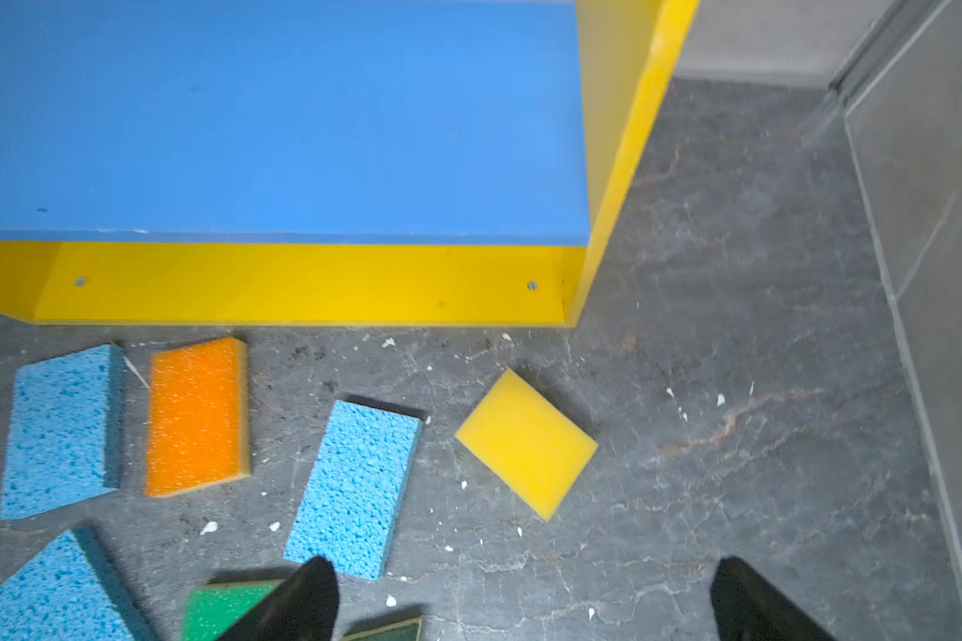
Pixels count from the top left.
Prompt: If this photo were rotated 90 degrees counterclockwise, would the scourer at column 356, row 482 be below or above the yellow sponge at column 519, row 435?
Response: Below

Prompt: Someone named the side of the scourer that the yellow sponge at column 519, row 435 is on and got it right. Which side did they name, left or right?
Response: Right

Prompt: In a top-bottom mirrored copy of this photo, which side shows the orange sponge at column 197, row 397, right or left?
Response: Left

